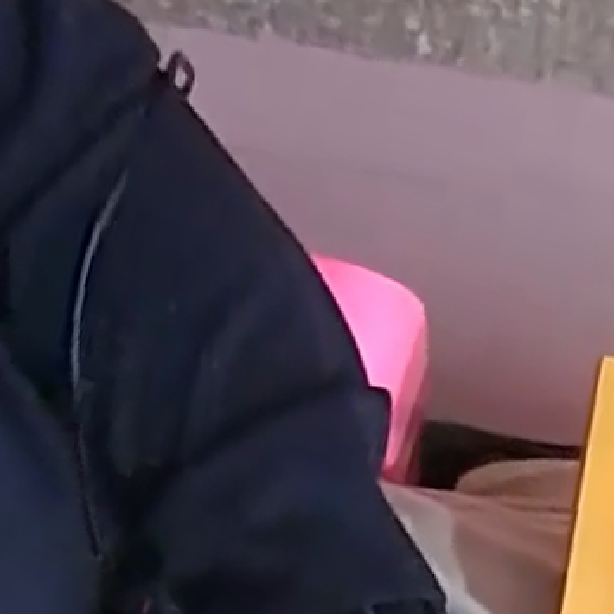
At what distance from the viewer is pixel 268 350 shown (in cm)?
38.7

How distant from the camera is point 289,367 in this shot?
0.386 m

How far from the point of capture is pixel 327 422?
0.379 meters

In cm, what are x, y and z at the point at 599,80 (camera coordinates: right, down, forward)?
(23.4, -18.0, 101.4)

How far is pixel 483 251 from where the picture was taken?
108.4 cm

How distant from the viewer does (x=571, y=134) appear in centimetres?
102.2

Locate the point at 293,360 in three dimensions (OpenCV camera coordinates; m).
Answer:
(-0.004, 0.017, 0.387)

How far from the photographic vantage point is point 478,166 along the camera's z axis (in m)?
1.054

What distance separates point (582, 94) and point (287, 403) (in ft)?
2.261

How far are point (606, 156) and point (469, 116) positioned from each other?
115 millimetres

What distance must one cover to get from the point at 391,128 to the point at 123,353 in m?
0.704

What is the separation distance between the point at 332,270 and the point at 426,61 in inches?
24.15

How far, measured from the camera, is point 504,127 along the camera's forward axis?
1033mm

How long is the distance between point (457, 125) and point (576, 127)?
0.317 feet

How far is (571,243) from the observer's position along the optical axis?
1.066 m

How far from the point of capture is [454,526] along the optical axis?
45.7 centimetres

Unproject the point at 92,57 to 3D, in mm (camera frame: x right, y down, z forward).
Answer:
(-62, -71, 378)
